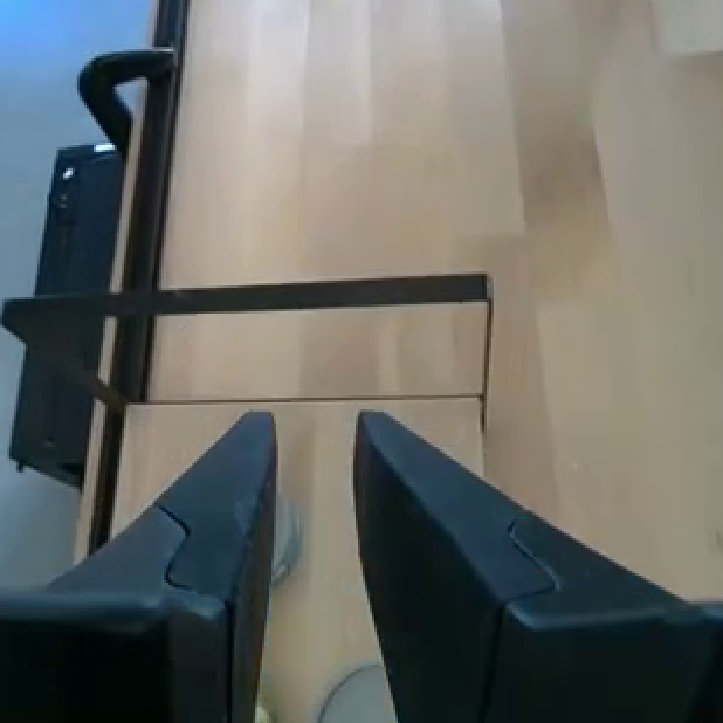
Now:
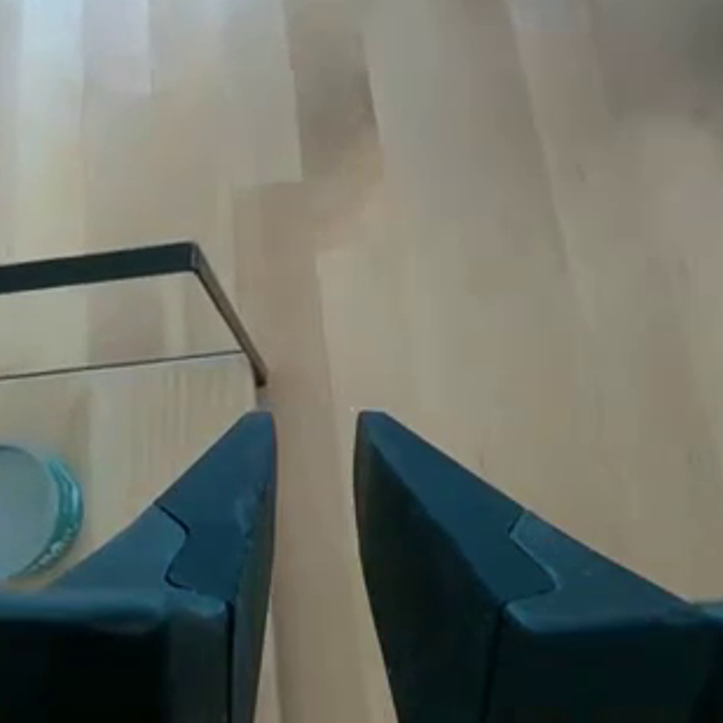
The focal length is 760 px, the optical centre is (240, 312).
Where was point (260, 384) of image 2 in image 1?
[483, 431]
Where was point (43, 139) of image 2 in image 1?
[264, 181]
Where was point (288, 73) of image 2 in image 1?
[512, 132]
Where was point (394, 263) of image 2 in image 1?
[621, 322]
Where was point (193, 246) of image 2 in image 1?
[483, 276]
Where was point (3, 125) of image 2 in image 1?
[226, 166]
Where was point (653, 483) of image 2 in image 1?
out of view
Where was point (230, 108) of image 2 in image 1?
[451, 162]
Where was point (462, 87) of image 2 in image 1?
[696, 153]
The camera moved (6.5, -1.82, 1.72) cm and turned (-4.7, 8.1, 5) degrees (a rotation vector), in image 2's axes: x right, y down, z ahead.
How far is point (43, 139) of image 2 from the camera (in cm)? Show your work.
Same point in image 1: (264, 181)
Lens distortion: small
With the camera's turn undone = (264, 181) rotated by (4.7, -8.1, -5) degrees = (141, 118)
Disparity in x = 141 - 43 = 98 px
Pixels from centre = 141 - 240 = -99 px
Depth = (focal length · move right - pixels from centre · move ahead) / disparity = (760 · 6.5 - (-99) · 1.72) / 98 = (4940 - (-170.28)) / 98 = 5110.28 / 98 = 52.1 cm
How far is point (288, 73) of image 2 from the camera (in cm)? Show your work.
Same point in image 1: (512, 132)
Lens distortion: small
With the camera's turn undone = (512, 132) rotated by (4.7, -8.1, -5) degrees = (382, 55)
Disparity in x = 382 - 288 = 94 px
Pixels from centre = 382 - 240 = 142 px
Depth = (focal length · move right - pixels from centre · move ahead) / disparity = (760 · 6.5 - 142 · 1.72) / 94 = (4940 - 244.24) / 94 = 4695.76 / 94 = 50.0 cm
